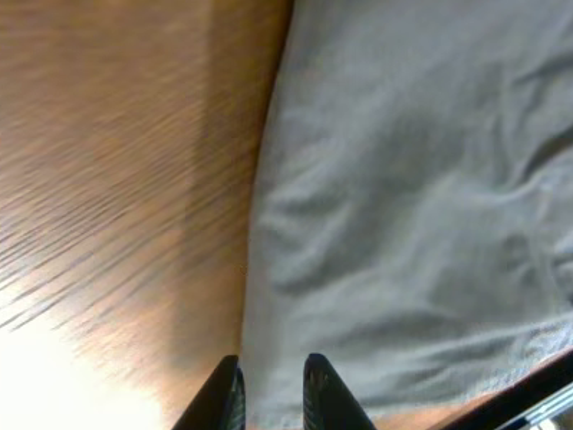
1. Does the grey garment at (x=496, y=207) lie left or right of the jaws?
right
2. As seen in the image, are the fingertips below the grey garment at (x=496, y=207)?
yes
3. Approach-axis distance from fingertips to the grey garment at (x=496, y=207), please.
4.1 in
